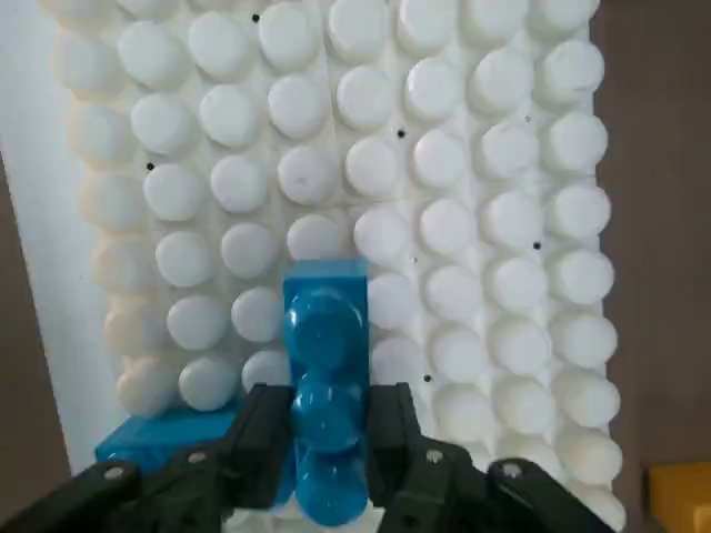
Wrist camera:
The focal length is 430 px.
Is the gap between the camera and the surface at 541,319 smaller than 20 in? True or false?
True.
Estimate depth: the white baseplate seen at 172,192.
7.8 in.
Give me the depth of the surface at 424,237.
7.9 in.
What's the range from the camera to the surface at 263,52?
7.7 in.
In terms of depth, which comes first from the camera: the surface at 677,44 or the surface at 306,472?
The surface at 306,472.
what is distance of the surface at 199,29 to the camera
7.5 in.
